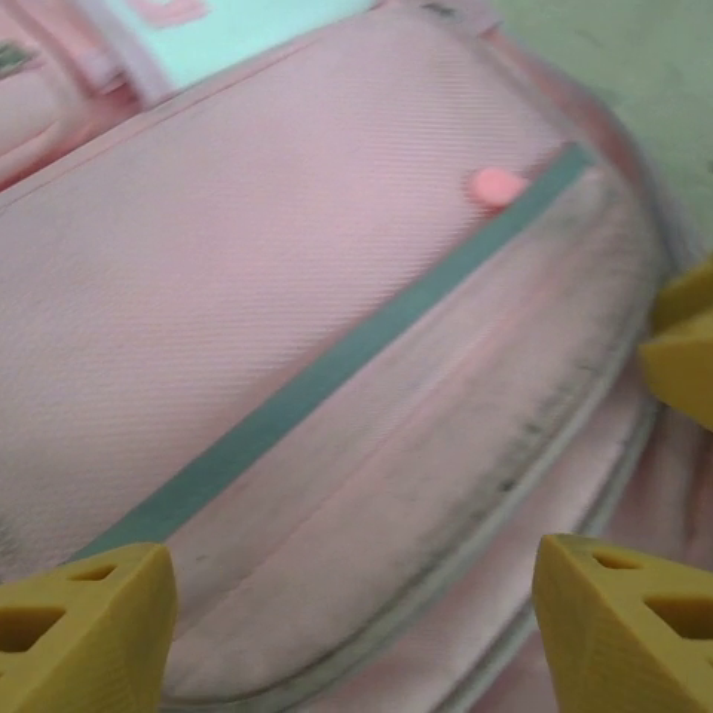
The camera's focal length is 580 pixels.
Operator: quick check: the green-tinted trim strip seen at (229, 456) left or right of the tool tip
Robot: left
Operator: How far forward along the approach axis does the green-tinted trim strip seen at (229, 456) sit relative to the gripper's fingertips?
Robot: 1.8 in
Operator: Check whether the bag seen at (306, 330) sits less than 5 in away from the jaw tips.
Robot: yes
